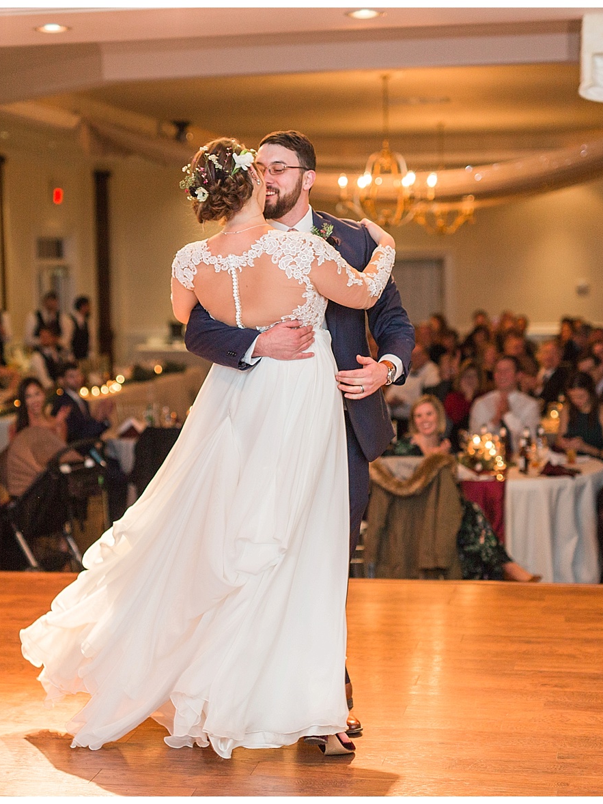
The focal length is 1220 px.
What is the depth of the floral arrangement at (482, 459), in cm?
633.6
